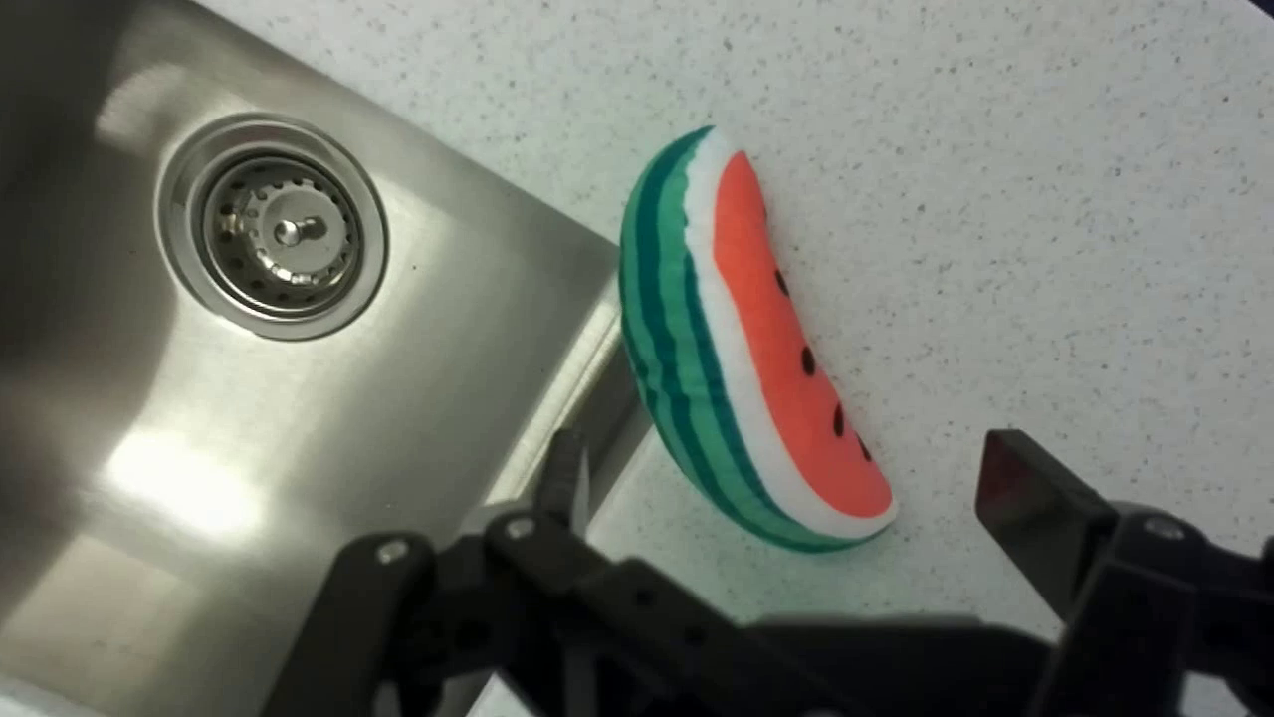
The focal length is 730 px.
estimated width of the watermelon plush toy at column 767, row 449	4.8 centimetres
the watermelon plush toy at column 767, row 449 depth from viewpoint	18.9 centimetres
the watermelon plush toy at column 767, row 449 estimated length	11.9 centimetres
